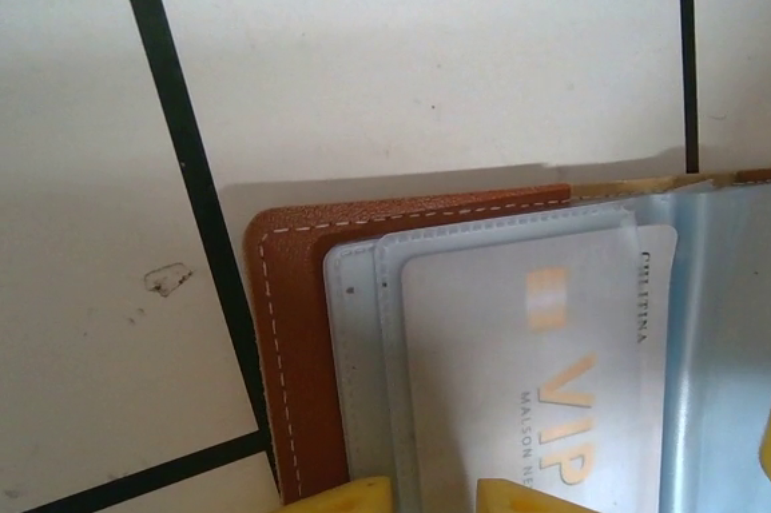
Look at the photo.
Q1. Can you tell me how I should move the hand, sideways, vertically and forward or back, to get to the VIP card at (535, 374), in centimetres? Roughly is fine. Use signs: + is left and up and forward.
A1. -2, 2, 1

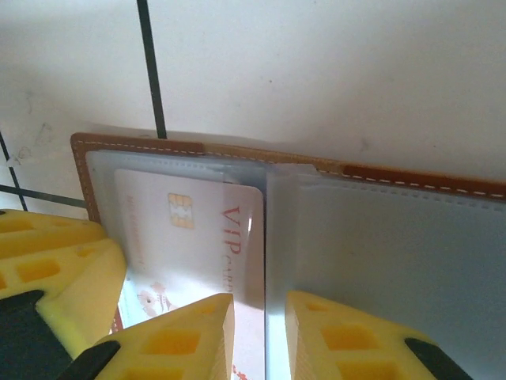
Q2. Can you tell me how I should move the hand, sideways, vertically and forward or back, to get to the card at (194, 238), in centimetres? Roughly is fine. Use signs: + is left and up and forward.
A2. 2, 1, 2

